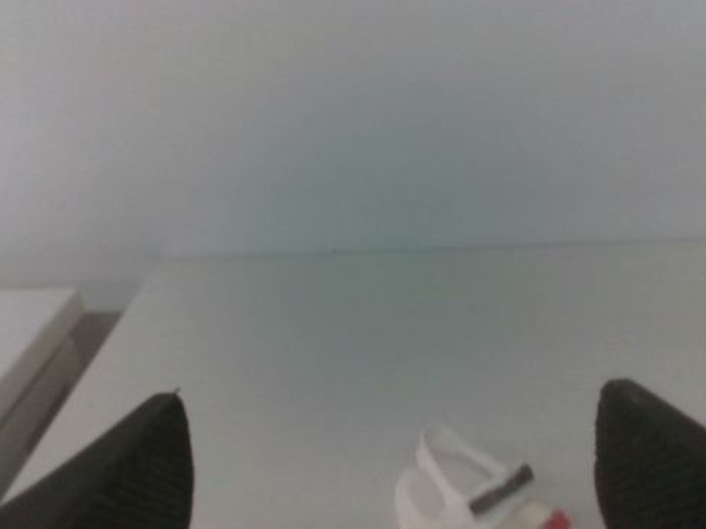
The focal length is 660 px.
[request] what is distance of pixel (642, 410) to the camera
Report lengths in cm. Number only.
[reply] 10.0
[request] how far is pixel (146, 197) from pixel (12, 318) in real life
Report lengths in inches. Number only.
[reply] 6.2
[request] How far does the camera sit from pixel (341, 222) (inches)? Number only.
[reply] 25.7
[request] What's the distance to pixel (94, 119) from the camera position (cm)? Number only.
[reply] 61.2
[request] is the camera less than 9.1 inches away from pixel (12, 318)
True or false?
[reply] False.
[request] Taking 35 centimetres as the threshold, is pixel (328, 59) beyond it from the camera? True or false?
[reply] True.
